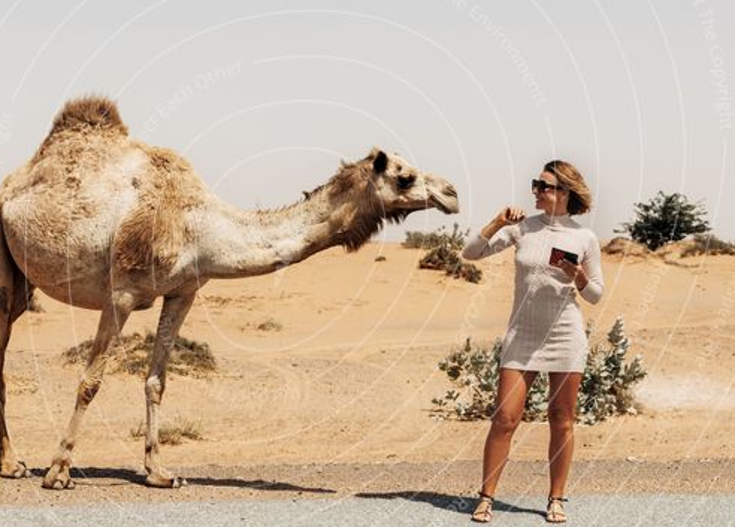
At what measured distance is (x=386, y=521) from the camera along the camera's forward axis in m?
10.5

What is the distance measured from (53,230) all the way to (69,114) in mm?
1277

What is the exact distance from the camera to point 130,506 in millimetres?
11091

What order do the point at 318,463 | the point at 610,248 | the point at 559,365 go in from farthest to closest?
the point at 610,248 > the point at 318,463 > the point at 559,365

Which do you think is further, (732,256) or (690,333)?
(732,256)

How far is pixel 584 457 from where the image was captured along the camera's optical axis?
1638cm

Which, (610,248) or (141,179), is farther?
(610,248)

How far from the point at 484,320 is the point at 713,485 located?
77.0ft

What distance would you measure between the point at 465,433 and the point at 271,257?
24.5 feet

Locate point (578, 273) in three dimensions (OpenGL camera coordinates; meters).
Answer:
(1.62, -0.08, -10.35)

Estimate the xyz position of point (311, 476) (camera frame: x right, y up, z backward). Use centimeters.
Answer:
(-56, -214, -1334)

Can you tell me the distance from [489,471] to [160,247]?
149 inches

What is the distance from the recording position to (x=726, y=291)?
39414 millimetres

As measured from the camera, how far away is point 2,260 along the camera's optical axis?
13.4m

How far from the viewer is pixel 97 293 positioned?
12596 mm

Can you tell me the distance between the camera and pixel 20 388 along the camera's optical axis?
2315 centimetres

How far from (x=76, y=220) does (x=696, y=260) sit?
36222 mm

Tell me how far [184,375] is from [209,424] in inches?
169

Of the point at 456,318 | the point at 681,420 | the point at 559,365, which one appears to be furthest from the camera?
the point at 456,318

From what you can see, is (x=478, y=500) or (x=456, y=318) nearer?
(x=478, y=500)

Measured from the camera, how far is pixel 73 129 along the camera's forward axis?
1305 cm

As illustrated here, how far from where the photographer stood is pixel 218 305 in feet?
117

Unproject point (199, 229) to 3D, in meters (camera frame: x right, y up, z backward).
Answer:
(-1.56, 0.32, -12.37)
